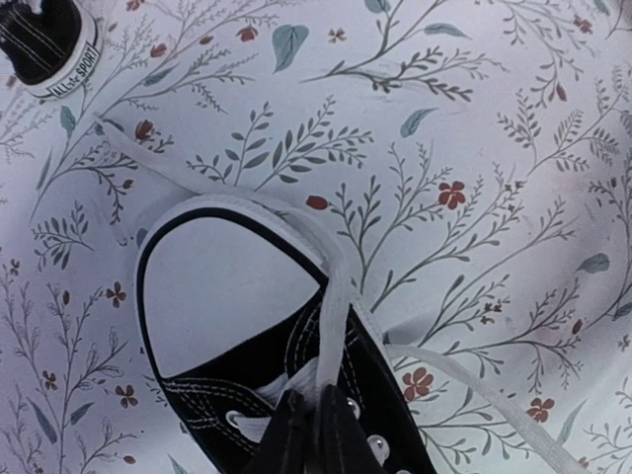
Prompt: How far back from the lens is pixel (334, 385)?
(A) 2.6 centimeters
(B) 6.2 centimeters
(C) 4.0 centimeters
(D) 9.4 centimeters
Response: (D)

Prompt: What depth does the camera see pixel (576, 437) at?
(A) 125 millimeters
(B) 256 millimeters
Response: (A)

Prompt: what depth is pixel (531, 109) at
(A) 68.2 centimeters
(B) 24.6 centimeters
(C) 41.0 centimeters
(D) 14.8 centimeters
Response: (D)

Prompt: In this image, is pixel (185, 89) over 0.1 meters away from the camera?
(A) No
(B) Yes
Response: (B)

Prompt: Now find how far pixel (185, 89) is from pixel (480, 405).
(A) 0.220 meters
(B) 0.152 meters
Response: (A)

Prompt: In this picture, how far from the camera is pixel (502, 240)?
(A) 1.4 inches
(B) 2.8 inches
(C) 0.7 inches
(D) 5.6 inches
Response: (D)

